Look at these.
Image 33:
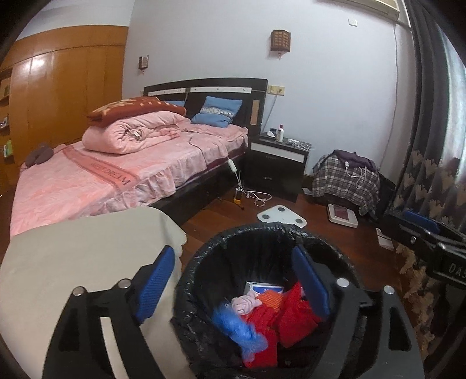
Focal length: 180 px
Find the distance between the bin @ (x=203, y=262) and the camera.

approx. 0.289 metres

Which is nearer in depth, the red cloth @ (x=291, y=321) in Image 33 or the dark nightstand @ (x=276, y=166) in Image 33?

the red cloth

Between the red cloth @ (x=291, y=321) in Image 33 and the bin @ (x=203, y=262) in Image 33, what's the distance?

approx. 0.200 metres

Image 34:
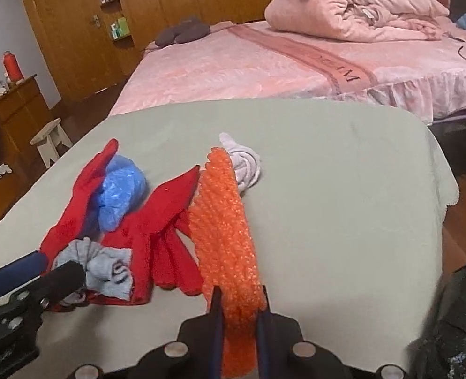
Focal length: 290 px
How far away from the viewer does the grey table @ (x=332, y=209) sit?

approx. 0.223 metres

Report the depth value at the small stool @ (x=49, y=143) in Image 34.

approx. 1.731 metres

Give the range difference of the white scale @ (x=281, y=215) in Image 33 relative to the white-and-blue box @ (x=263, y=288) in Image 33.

approx. 0.890 metres

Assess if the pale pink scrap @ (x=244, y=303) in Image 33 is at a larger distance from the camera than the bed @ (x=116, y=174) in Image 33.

no

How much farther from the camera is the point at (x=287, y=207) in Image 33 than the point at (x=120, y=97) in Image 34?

0.535 metres

